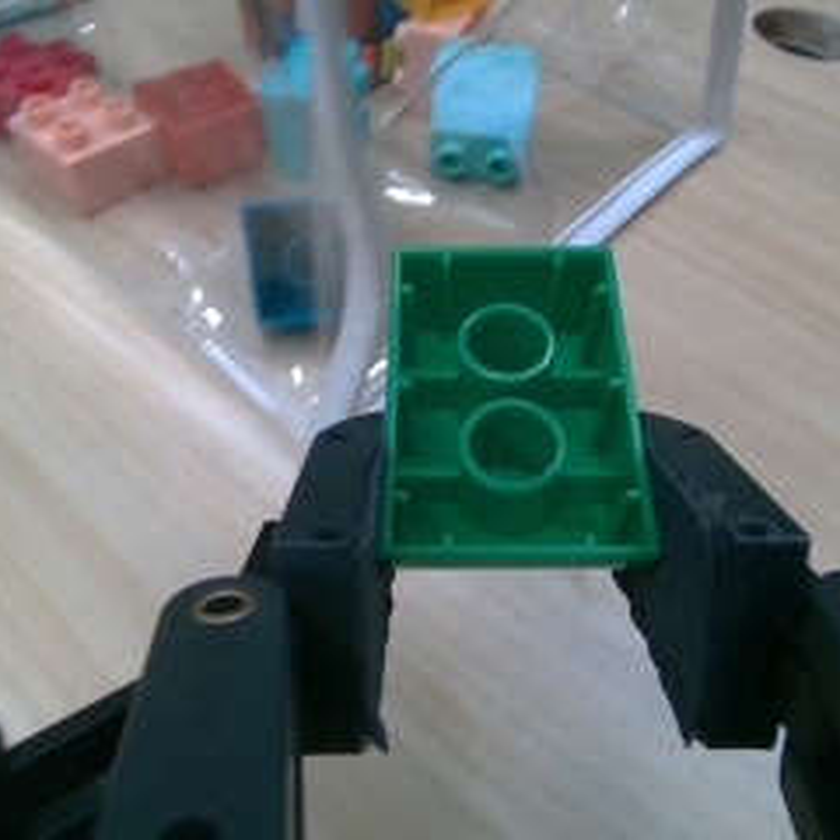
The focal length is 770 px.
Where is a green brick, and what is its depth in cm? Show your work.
Position in the image: (509, 411)
Endpoints: (386, 406), (635, 406)
Size in the image = 635 - 386 = 249 px
Physical size ~ 3.1 cm
Depth = focal length * physical size / size in the image = 770 * 3.1 / 249 = 9.6 cm
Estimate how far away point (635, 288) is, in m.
0.230
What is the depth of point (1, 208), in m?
0.232
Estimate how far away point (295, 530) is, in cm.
7.3
